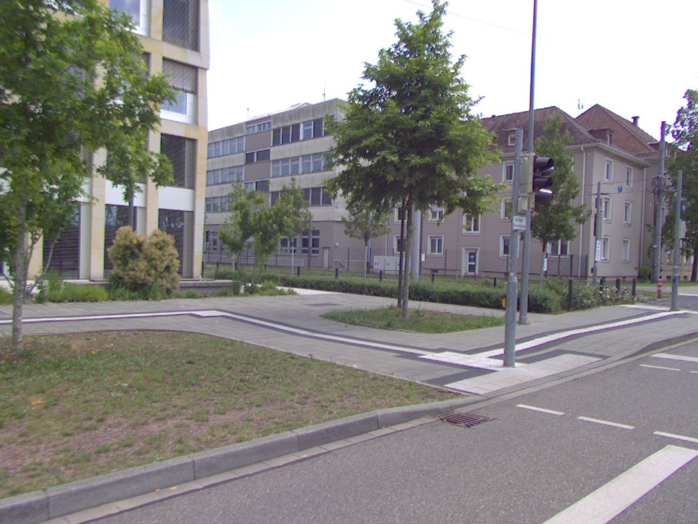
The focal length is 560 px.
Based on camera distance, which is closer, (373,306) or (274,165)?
(373,306)

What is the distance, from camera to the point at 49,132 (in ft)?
26.4

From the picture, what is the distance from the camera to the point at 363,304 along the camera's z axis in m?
17.1

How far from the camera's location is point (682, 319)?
48.8 feet

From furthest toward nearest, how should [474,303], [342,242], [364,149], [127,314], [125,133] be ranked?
[342,242], [474,303], [364,149], [127,314], [125,133]

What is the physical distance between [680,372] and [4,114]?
10.4 metres

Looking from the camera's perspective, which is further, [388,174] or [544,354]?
[388,174]

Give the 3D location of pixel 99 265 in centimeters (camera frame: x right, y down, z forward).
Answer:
(-1180, 16, 2581)

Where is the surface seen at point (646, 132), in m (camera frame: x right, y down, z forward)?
(35.16, -14.81, 69.92)

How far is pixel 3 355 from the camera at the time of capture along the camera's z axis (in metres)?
7.19

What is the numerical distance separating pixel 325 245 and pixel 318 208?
414 centimetres

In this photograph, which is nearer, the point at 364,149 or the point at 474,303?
the point at 364,149

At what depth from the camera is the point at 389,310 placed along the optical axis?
15.5 meters

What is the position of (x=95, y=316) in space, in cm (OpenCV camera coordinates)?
(-545, 113, 1168)

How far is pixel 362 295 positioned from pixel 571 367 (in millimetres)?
11674

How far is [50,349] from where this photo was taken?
773cm

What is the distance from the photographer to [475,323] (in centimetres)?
1352

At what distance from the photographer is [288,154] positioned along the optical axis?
67.1m

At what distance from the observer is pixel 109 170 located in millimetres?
7825

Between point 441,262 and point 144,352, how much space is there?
45.6 metres

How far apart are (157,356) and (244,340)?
1.96 metres

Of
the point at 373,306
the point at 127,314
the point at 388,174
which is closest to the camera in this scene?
the point at 127,314

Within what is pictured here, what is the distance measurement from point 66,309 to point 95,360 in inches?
243
